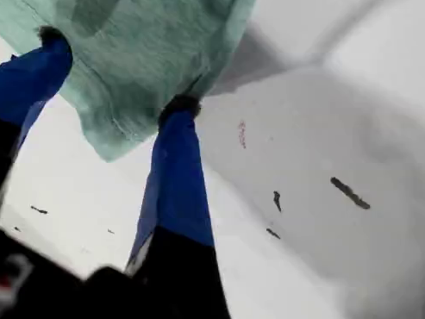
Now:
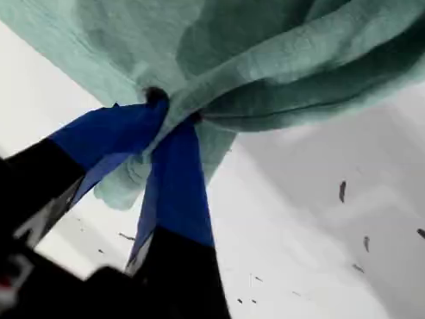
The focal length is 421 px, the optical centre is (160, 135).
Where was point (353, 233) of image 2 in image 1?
[259, 187]
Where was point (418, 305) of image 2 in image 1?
[348, 279]
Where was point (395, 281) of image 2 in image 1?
[316, 248]
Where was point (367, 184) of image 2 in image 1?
[262, 119]
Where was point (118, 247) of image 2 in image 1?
[34, 223]
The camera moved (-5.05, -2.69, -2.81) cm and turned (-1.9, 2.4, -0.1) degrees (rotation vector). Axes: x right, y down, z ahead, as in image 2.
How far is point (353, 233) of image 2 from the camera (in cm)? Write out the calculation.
In image 1: (259, 187)
Lens distortion: small
Corrected for the turn = (259, 187) rotated by (1.9, -2.4, 0.1) degrees = (240, 173)
Disparity in x = 240 − 353 = -113 px
Pixels from centre = 240 − 160 = 80 px
Depth = (focal length × move right − pixels from centre × move ahead) ÷ disparity = (421 × (-5.05) − 80 × (-2.81)) ÷ (-113) = (-2126.05 − (-224.8)) ÷ (-113) = -1901.25 ÷ (-113) = 16.8 cm
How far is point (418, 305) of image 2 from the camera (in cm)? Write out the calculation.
In image 1: (348, 279)
Lens distortion: small
Corrected for the turn = (348, 279) rotated by (1.9, -2.4, 0.1) degrees = (325, 262)
Disparity in x = 325 − 418 = -93 px
Pixels from centre = 325 − 160 = 165 px
Depth = (focal length × move right − pixels from centre × move ahead) ÷ disparity = (421 × (-5.05) − 165 × (-2.81)) ÷ (-93) = (-2126.05 − (-463.65)) ÷ (-93) = -1662.4 ÷ (-93) = 17.9 cm
